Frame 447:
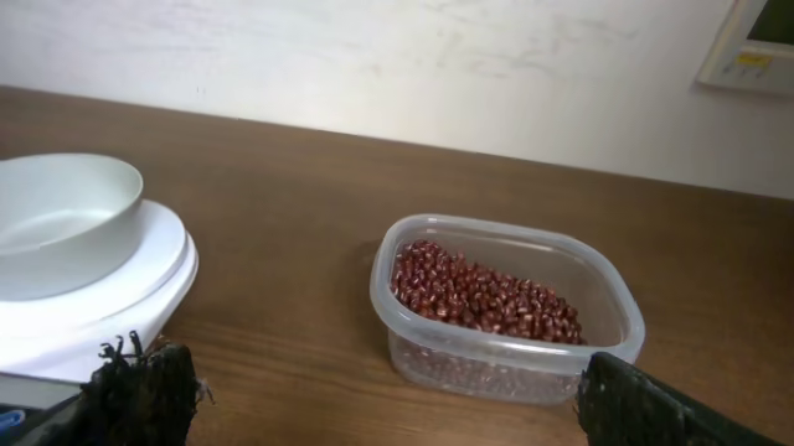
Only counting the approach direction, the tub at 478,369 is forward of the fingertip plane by 105 millimetres.
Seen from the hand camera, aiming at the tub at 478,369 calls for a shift down.
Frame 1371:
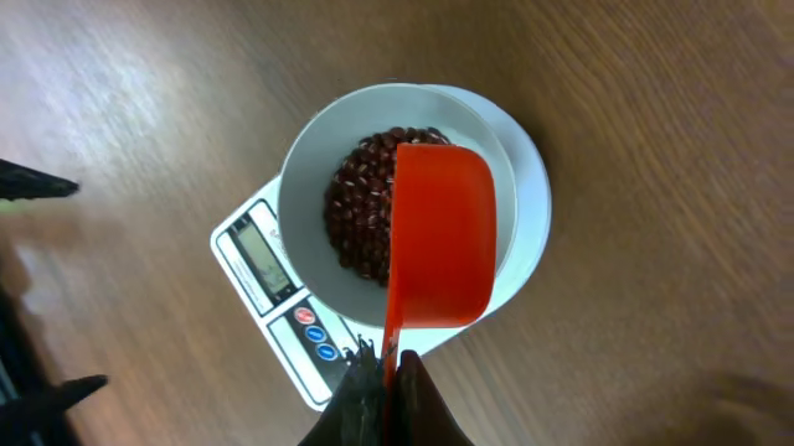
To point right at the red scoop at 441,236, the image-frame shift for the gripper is up.
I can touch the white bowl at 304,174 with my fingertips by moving 50 millimetres to the left, 3 millimetres up and 141 millimetres forward.
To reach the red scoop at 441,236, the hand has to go right.
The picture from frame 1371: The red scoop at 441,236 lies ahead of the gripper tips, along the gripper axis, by 17 millimetres.
